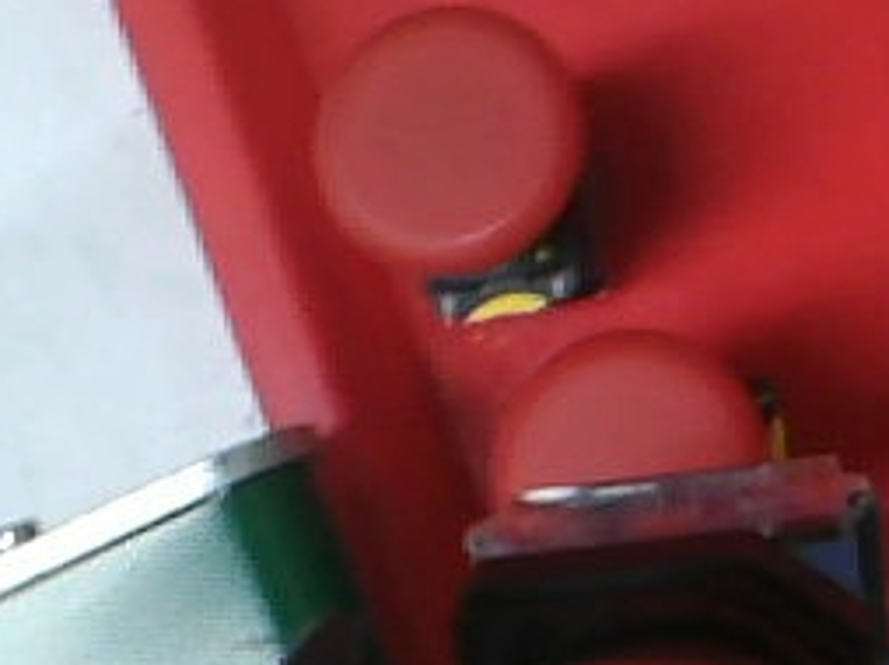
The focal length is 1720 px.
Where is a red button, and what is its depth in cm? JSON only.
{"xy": [453, 134], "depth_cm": 24.6}
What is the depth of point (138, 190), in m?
0.330
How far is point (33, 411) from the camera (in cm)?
32.6
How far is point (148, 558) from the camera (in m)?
0.248
